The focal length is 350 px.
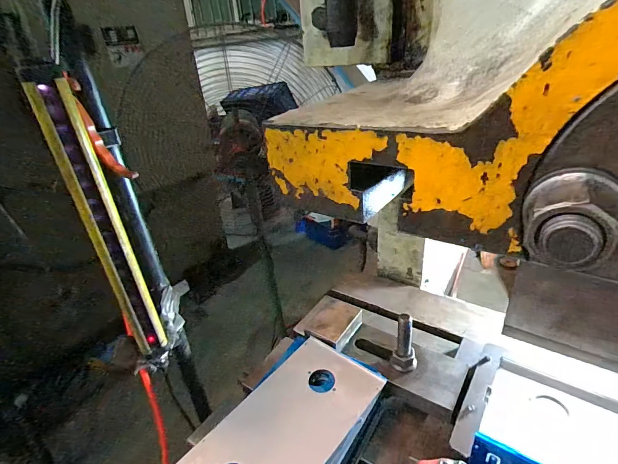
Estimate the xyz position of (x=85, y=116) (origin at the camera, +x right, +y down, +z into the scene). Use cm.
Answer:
(-24.2, -12.4, 37.9)

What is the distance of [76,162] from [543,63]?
1.302 ft

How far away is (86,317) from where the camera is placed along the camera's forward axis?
39.1 cm

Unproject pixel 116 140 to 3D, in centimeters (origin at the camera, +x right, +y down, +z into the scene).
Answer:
(-23.7, -11.2, 43.0)

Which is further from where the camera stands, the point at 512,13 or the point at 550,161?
the point at 512,13

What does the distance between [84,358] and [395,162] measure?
439 mm

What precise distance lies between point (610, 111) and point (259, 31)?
120.8 centimetres

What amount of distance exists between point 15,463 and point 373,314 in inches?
23.62

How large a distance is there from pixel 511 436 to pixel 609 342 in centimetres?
17.2

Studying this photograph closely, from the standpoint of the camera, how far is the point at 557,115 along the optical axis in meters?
0.148

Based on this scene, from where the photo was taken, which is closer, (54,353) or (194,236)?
(54,353)

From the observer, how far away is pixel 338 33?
38.6 cm

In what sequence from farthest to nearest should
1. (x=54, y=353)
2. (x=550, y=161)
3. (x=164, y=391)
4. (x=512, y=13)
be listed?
(x=164, y=391), (x=54, y=353), (x=512, y=13), (x=550, y=161)

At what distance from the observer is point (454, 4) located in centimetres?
20.6

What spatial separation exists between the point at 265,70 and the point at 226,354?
2.950 feet

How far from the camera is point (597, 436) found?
43.3 cm

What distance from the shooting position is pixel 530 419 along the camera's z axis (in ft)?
1.501

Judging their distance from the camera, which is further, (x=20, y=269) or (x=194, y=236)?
(x=194, y=236)

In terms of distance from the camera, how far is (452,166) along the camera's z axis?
182 millimetres

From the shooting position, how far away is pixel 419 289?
795 millimetres

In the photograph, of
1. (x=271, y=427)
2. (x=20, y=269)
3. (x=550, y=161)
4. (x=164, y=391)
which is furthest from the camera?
(x=164, y=391)

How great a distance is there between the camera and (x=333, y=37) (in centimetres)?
38.7

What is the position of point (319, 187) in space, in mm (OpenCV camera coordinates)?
(7, -30, 239)
